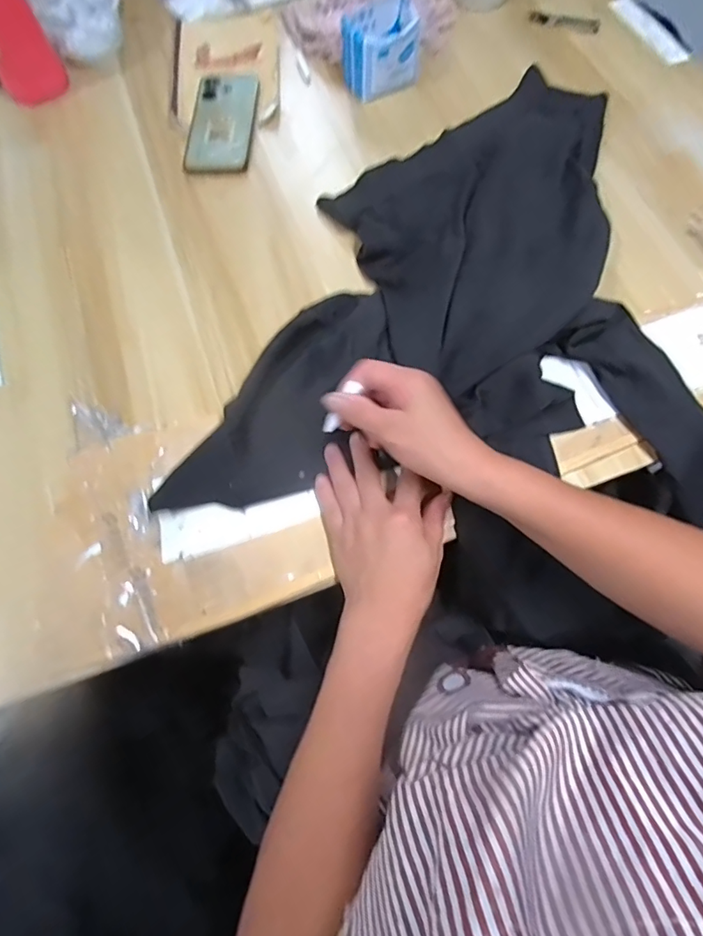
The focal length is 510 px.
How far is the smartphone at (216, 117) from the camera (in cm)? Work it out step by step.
Edges: (231, 74), (214, 173)
Real span across the view ≈ 12.6 cm
Apparent span = √((231 − 214)² + (173 − 74)²) = 100 px
Depth = focal length × real span / apparent span = 510 × 12.6 / 100 = 64.3 cm
